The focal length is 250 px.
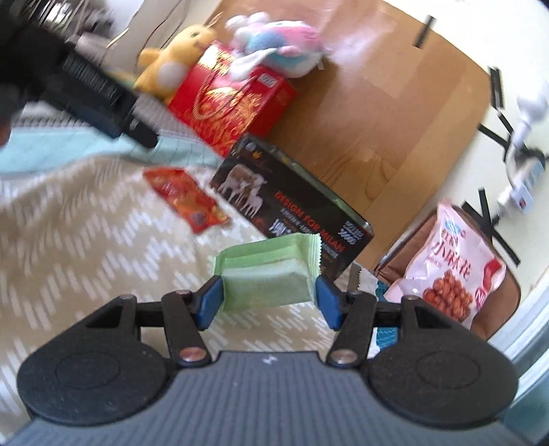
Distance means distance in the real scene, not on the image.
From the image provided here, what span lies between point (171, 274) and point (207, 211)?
99 mm

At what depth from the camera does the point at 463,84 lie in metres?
0.372

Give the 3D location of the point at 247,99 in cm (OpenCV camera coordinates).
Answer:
(-3.9, -23.0, 44.9)

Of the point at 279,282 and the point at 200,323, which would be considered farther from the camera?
the point at 279,282

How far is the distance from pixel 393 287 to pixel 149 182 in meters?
0.409

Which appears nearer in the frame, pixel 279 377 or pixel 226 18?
pixel 279 377

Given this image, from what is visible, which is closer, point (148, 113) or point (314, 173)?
point (148, 113)

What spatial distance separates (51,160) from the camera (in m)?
0.162

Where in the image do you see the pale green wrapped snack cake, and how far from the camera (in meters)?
(266, 280), 0.130 meters

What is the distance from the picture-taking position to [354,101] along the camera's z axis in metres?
0.470

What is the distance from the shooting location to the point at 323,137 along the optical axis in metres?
0.510

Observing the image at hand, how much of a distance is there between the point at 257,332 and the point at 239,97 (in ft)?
1.401

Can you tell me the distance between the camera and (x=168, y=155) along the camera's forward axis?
30.5 centimetres

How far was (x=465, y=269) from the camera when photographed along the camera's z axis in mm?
351

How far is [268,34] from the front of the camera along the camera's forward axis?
0.378 m

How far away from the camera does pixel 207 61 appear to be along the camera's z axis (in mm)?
464

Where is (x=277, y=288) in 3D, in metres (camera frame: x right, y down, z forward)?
(0.005, 0.036, 0.130)

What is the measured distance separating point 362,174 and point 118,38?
60.1 centimetres
